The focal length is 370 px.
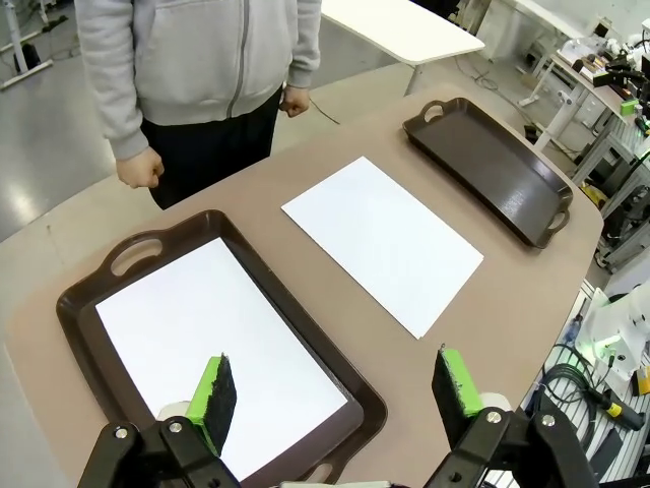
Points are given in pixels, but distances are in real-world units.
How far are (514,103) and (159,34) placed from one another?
10.889 feet

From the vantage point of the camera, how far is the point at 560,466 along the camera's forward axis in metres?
0.07

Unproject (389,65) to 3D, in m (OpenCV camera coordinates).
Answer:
(0.554, -1.516, 2.748)

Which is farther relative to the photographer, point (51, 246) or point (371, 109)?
point (371, 109)

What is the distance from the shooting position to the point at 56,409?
357mm

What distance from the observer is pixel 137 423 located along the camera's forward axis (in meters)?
0.37

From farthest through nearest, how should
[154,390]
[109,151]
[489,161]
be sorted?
[109,151], [489,161], [154,390]

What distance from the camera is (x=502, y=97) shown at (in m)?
2.90

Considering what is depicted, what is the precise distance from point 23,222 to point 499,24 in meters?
4.20

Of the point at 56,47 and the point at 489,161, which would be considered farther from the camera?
the point at 56,47

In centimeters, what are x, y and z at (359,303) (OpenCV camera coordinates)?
(5.3, 7.9, 52.5)

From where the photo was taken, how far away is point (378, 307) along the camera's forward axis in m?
0.53

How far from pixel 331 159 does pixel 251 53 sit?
24.6cm

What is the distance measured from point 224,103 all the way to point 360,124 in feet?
0.93

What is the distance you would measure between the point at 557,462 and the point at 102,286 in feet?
1.75

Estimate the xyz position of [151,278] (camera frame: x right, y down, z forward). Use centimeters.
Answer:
(-24.1, 4.2, 47.8)

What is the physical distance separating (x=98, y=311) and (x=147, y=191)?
1353 mm

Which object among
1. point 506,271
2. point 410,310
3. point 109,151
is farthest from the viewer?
point 109,151

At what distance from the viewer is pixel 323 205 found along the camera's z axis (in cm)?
60.8

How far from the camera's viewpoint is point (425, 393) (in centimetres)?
46.7

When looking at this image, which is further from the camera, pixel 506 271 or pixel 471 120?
pixel 471 120

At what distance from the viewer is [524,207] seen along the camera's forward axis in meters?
0.70

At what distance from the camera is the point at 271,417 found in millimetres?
413
